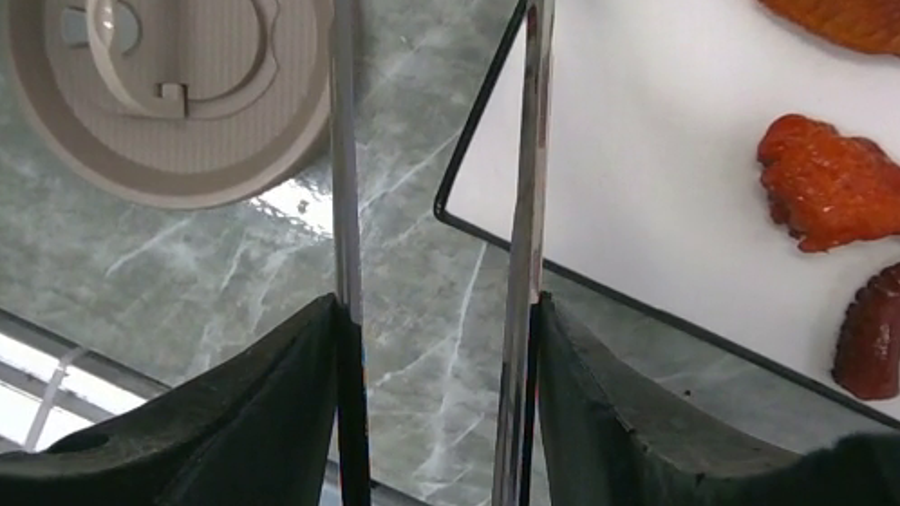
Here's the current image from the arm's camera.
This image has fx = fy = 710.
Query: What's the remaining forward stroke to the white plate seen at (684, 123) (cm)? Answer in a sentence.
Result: Looking down the gripper's axis, the fingertips are behind the white plate seen at (684, 123) by 8.9 centimetres.
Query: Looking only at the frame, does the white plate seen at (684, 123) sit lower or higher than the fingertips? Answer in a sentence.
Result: In the frame, the white plate seen at (684, 123) appears higher than the fingertips.
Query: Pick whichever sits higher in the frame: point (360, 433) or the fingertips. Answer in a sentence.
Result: In the frame, the fingertips appear higher than point (360, 433).
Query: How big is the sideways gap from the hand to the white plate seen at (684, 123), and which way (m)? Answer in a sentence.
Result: The arm's lateral step to align the jaws with the white plate seen at (684, 123) is 0.075 metres right.
